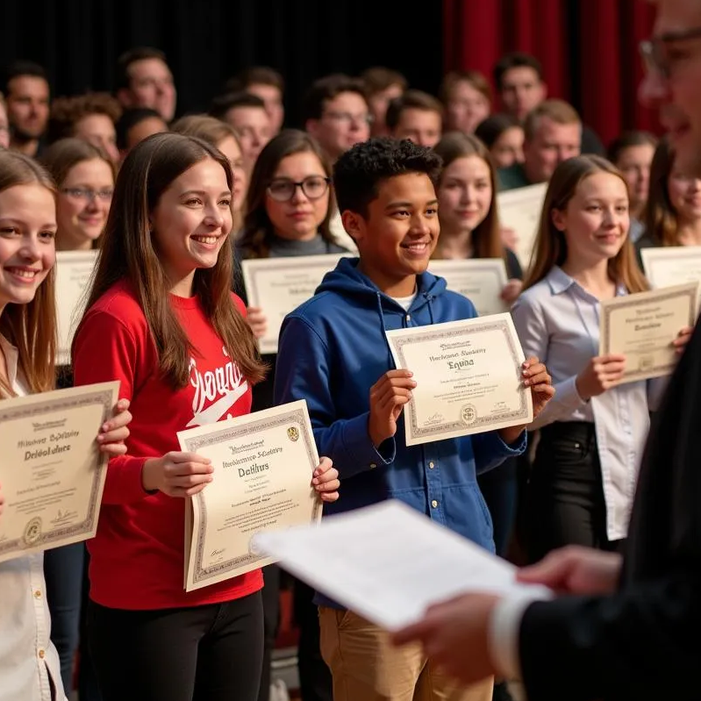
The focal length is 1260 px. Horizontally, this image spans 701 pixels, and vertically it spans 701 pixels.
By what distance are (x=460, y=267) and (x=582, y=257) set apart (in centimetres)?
40

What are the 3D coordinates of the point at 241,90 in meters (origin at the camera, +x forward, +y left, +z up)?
(5.74, 0.49, 1.18)

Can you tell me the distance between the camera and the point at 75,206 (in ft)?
13.1

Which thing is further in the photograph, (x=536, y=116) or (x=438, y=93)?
(x=438, y=93)

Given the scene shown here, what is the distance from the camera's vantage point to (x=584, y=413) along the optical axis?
3.54 meters

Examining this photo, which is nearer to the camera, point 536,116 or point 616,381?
point 616,381

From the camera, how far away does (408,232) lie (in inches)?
115

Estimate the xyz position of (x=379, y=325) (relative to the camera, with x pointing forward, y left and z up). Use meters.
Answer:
(2.88, -0.07, 0.06)

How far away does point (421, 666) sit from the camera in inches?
107

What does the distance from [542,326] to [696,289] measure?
45 cm

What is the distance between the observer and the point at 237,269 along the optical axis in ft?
11.7

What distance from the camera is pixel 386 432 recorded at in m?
2.67

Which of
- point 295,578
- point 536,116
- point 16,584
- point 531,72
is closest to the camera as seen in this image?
point 16,584

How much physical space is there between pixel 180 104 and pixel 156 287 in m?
5.74

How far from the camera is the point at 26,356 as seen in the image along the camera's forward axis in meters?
2.39

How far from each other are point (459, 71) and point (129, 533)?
15.8 feet

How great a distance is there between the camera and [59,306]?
3.69 m

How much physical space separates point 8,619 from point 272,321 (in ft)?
5.68

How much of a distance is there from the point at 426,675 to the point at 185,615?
1.96 ft

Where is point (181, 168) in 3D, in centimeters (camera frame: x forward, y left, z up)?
(269, 36, 39)

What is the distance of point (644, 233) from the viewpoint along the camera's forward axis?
4.55 meters

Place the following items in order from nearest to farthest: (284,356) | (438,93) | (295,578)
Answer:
(284,356), (295,578), (438,93)

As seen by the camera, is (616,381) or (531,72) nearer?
(616,381)
